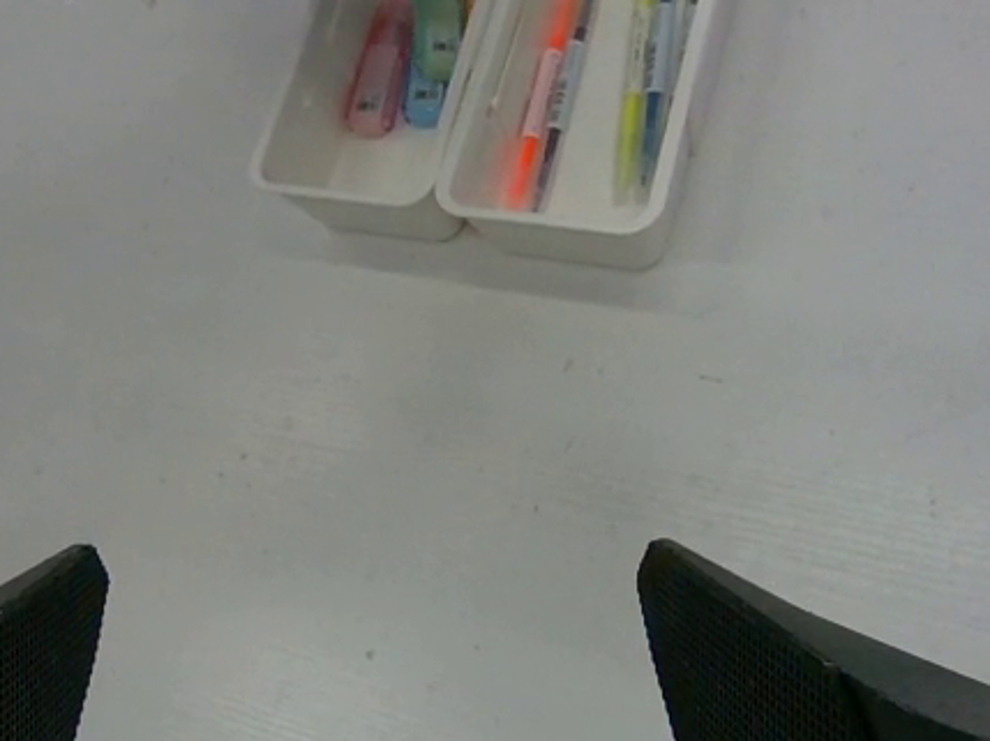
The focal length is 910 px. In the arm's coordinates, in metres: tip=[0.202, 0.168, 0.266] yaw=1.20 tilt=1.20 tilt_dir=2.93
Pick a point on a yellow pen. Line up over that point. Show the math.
Yellow pen: pixel (635, 75)
Where the gripper would land: (620, 641)
Gap right in the image ≈ 0.030 m
Gap up in the image ≈ 0.263 m
Image right, in the arm's axes = (cos(yaw), sin(yaw)) = (cos(1.20), sin(1.20)) = (0.362, 0.932)
Image up, in the arm's axes = (-sin(yaw), cos(yaw)) = (-0.932, 0.362)
Move = gap right × image right + gap up × image up = 0.030 × (0.362, 0.932) + 0.263 × (-0.932, 0.362) = (-0.234, 0.123) m
Goal = tip + move = (0.202, 0.168) + (-0.234, 0.123) = (-0.032, 0.291) m
Distance to move = √((-0.234)² + 0.123²) = 0.264 m
Lined up to begin with (within 0.02 m)? 0.264 ≥ 0.02, so no
